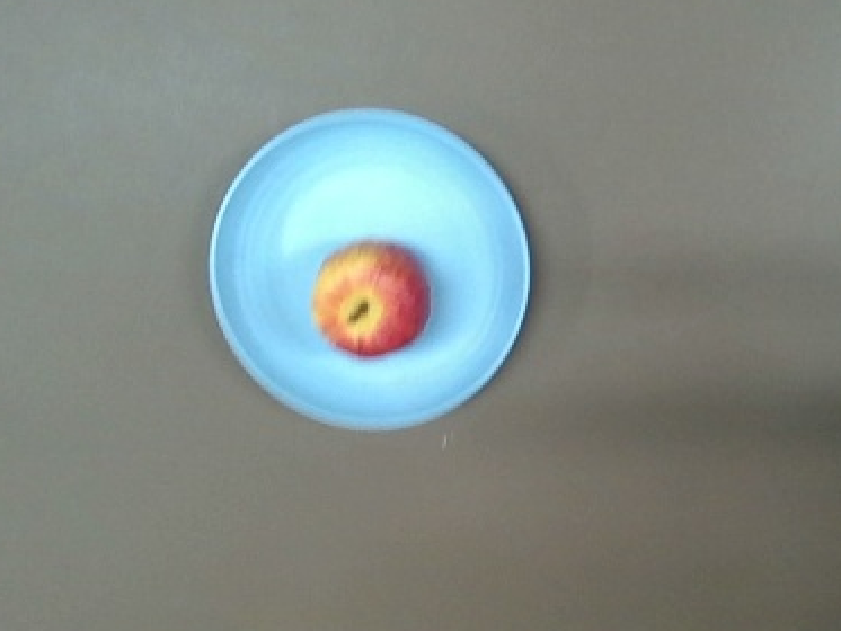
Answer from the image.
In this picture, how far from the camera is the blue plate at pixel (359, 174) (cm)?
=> Approximately 55.1 centimeters
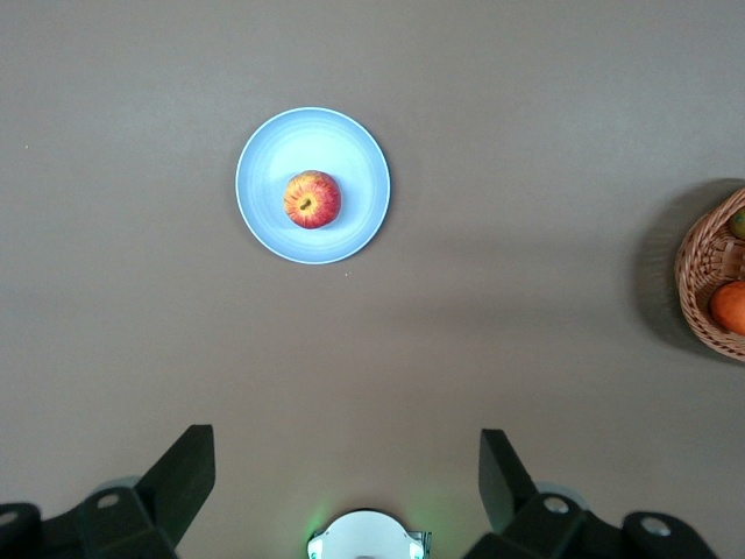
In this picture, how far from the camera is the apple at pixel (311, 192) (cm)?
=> Approximately 54.6 centimeters
